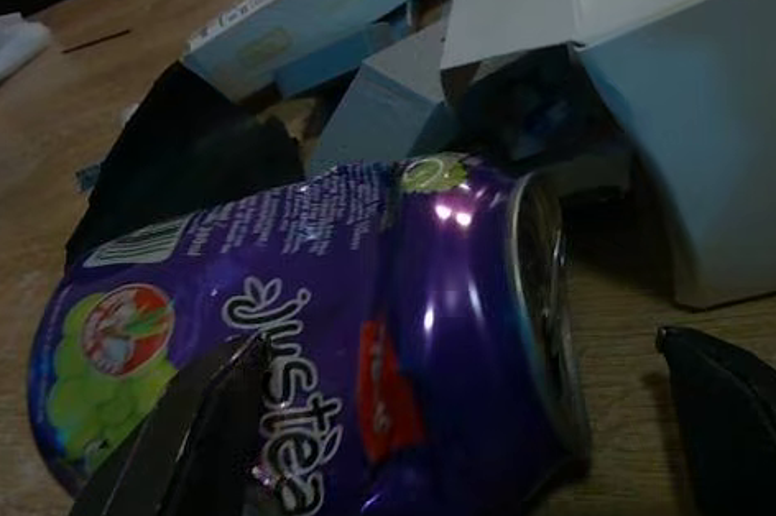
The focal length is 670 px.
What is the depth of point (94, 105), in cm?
39.3
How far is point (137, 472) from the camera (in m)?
0.07
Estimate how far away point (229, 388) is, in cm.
8.8
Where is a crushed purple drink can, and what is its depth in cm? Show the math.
Location: (403, 288)
Opposite edges: (28, 402), (568, 332)
Size in the image = √((568 - 28)² + (402 - 332)²) = 545 px
Actual size ≈ 9.7 cm
Depth = focal length · actual size / size in the image = 670 · 9.7 / 545 = 11.9 cm
